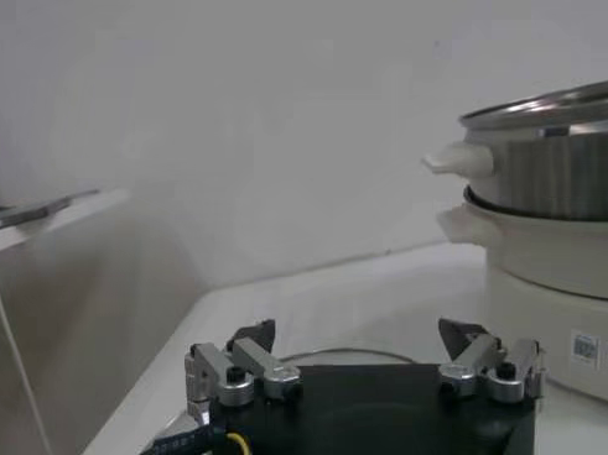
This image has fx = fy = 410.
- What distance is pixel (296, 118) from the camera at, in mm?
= 667
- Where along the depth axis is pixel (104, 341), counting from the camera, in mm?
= 789
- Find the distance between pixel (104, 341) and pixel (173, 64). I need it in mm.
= 517
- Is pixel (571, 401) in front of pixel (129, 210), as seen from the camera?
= Yes
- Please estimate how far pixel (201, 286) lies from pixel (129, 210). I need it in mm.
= 179
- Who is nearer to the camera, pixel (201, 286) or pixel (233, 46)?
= pixel (233, 46)
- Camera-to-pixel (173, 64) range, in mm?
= 659
